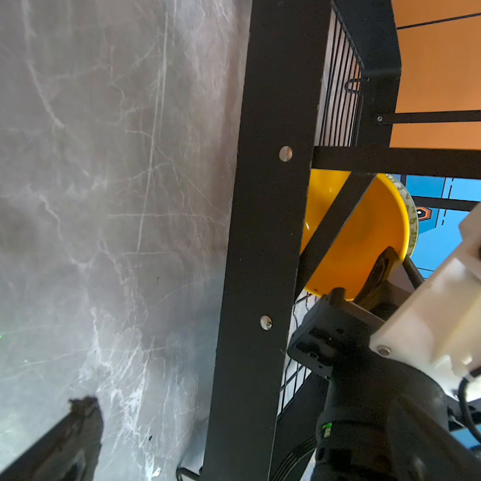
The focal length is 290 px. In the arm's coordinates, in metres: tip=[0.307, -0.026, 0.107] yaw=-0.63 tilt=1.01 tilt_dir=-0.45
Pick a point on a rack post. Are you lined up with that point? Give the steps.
Rack post: at (260, 215)
Going straight down, the gripper lands at: (74, 323)
Gap right in the picture ≈ 0.088 m
Gap up in the picture ≈ 0.039 m
Picture right, in the arm's axes = (cos(yaw), sin(yaw)) = (cos(-0.63), sin(-0.63)) = (0.808, -0.589)
Picture up, in the arm's axes = (-sin(yaw), cos(yaw)) = (0.589, 0.808)
Move = gap right × picture right + gap up × picture up = 0.088 × (0.808, -0.589) + 0.039 × (0.589, 0.808) = (0.094, -0.020) m
Goal = tip + move = (0.307, -0.026) + (0.094, -0.020) = (0.401, -0.046) m
Length of the move = √(0.094² + (-0.020)²) = 0.096 m
Lined up (within 0.02 m)? 0.096 ≥ 0.02, so no
